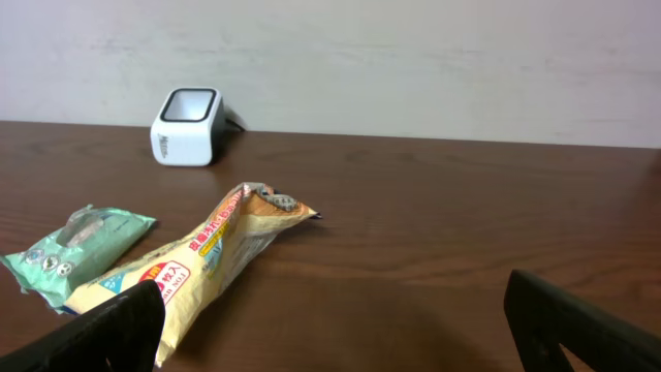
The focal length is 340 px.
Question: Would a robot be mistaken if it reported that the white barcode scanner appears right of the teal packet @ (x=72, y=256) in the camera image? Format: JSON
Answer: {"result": "no"}

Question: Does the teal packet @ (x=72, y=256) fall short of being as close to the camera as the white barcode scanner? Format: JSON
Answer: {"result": "no"}

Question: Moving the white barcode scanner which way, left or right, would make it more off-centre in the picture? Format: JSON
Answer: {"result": "left"}

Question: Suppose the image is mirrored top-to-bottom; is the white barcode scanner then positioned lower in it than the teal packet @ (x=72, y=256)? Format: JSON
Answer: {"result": "yes"}

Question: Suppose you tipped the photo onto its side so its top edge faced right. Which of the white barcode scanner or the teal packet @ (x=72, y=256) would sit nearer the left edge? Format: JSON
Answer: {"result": "the teal packet"}

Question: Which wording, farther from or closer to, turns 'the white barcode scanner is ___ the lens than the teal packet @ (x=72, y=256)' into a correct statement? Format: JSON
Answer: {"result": "farther from"}

